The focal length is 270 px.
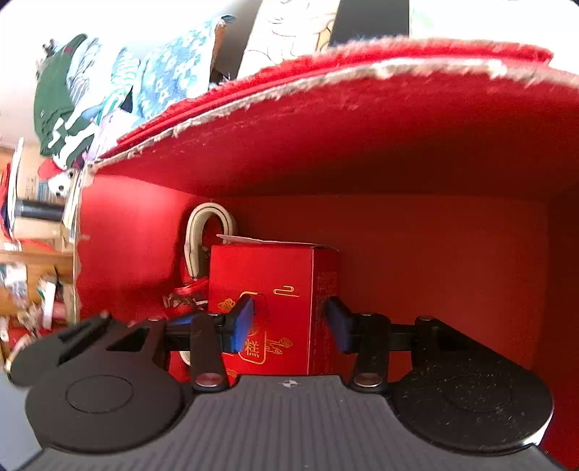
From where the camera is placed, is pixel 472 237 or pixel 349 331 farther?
pixel 472 237

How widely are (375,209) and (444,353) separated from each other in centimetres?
12.3

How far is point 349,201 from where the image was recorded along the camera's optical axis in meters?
0.183

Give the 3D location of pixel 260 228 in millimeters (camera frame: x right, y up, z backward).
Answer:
(-24, 4, -217)

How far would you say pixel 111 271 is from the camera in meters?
0.172

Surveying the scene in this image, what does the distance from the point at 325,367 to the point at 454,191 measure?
0.129 meters

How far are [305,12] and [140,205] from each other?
0.880 feet

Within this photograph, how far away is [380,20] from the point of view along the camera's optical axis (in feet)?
0.578

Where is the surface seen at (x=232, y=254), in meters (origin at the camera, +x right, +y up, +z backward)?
(-0.033, -0.012, -0.149)

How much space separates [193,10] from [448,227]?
59.4 centimetres

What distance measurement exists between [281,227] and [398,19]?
21.6cm

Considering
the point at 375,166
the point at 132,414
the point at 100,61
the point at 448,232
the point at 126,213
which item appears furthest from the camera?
the point at 100,61

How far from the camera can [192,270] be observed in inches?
7.91

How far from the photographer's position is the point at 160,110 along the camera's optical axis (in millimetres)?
365

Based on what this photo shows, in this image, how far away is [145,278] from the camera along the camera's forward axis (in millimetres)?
200

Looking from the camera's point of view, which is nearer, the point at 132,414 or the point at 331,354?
the point at 132,414

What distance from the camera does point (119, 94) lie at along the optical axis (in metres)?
0.400

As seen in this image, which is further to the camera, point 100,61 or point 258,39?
point 100,61

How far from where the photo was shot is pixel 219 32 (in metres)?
0.346

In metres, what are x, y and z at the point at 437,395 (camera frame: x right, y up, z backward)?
(0.033, -0.036, -0.045)

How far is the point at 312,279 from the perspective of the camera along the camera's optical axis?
0.129 meters

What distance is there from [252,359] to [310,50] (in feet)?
0.867

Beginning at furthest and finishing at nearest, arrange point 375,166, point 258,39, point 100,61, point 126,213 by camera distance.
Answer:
point 100,61 → point 258,39 → point 126,213 → point 375,166
